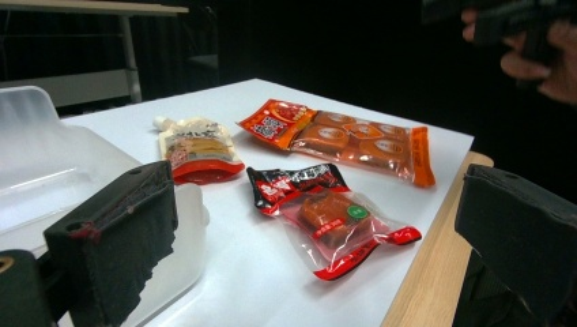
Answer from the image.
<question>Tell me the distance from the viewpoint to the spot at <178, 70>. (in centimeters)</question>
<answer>242.2 centimeters</answer>
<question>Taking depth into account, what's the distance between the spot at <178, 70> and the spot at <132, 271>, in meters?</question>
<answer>2.632 meters</answer>
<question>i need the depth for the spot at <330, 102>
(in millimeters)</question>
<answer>622 millimeters</answer>
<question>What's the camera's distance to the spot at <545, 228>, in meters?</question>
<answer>0.064 meters</answer>
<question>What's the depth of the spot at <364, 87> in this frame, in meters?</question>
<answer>1.244 meters</answer>
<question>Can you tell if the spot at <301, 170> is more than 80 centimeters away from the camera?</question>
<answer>no</answer>
